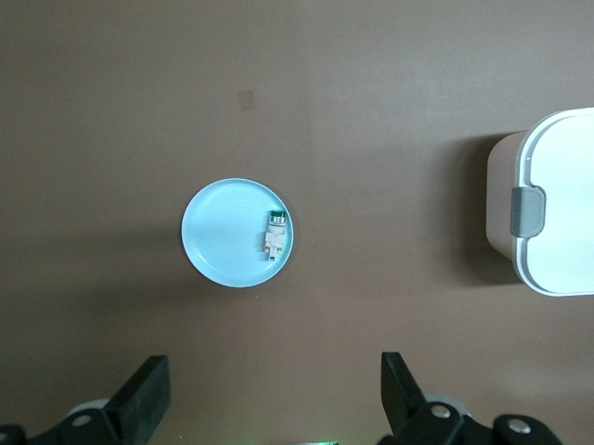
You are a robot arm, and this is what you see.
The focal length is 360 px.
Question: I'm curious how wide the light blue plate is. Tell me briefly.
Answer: It's about 18.3 centimeters across.

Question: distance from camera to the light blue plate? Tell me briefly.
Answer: 60.3 centimeters, roughly.

